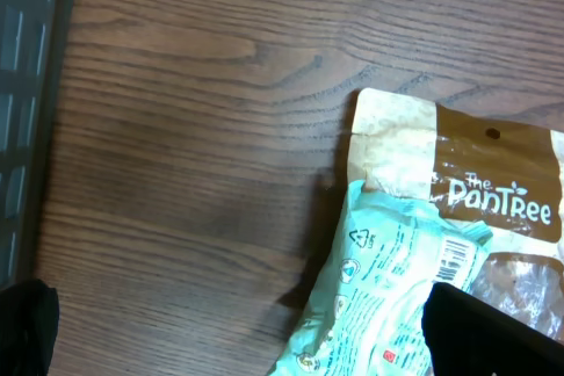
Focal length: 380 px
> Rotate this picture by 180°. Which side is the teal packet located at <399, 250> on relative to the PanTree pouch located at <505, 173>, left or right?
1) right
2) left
1) right
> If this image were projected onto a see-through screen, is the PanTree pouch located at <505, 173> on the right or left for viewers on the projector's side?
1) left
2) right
2) right
